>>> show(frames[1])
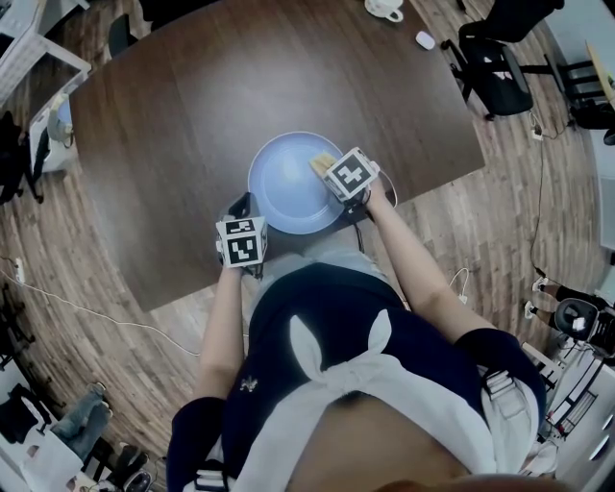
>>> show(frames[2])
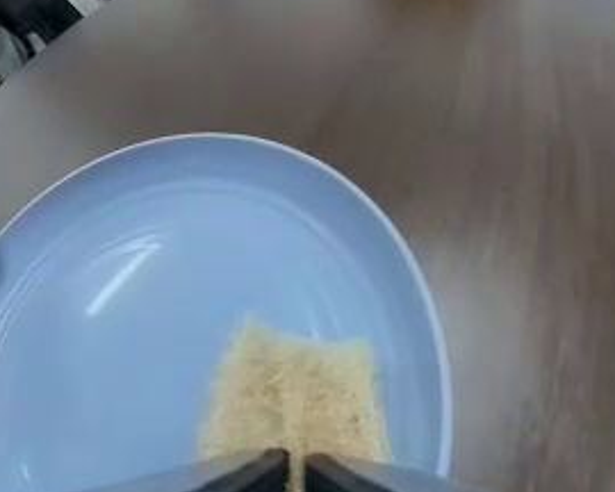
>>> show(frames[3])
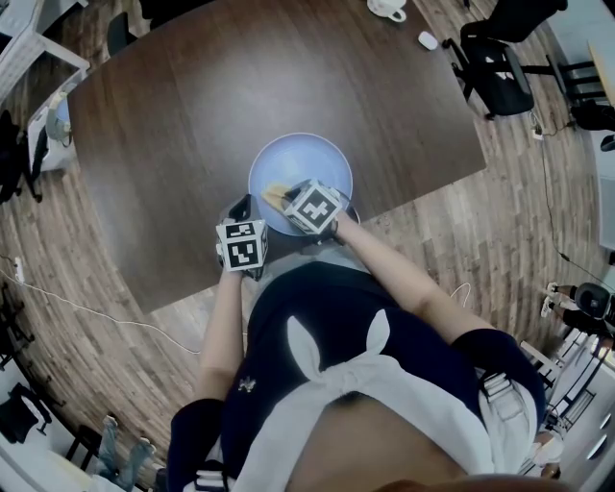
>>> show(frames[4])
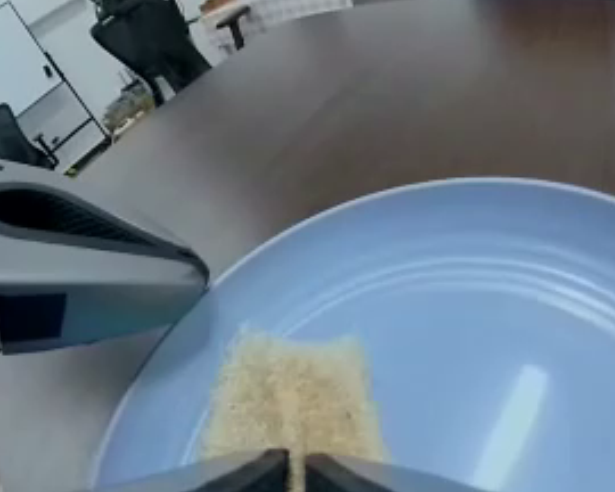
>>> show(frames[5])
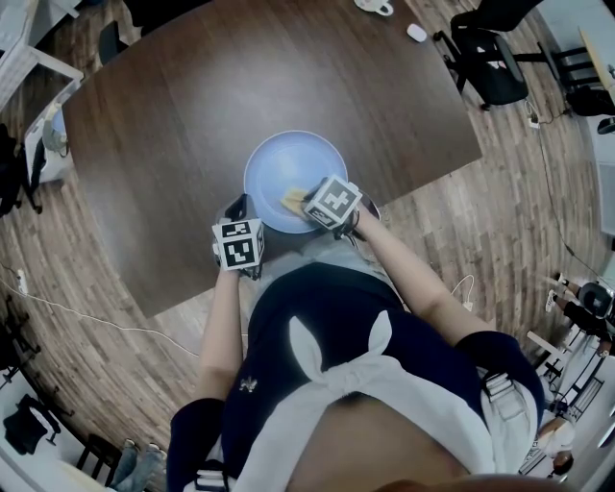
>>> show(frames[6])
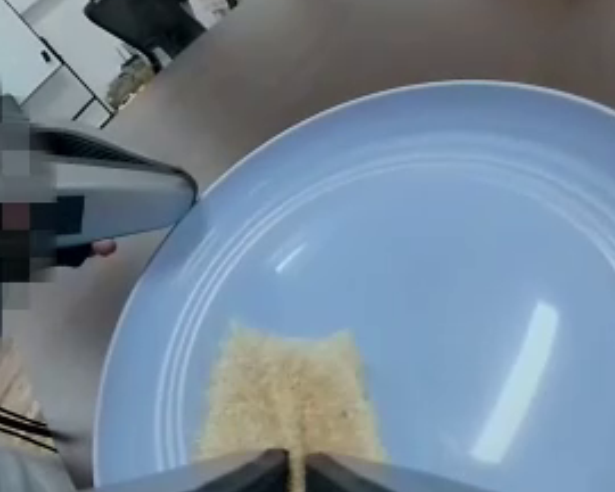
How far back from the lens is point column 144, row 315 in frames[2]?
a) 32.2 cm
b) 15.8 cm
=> b)
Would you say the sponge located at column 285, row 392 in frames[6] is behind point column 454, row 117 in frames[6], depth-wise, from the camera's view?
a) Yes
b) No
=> b)
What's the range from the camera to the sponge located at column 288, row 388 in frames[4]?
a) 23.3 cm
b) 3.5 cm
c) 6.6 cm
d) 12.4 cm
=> d)
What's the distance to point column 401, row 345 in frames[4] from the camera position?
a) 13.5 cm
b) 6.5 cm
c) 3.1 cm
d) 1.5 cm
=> a)
